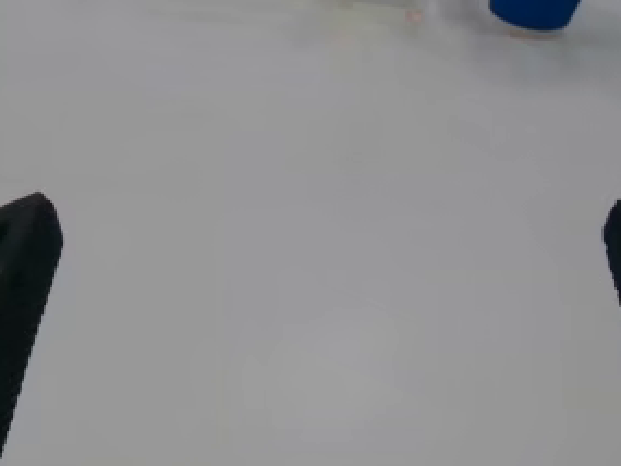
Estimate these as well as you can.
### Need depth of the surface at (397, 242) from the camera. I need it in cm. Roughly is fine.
33 centimetres

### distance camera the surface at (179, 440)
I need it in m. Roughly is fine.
0.24 metres

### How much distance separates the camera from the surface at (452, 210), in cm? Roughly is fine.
35 centimetres

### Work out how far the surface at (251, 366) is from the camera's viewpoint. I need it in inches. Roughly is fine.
10 inches

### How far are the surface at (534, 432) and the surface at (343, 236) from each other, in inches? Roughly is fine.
5 inches

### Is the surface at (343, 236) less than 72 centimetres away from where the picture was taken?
yep

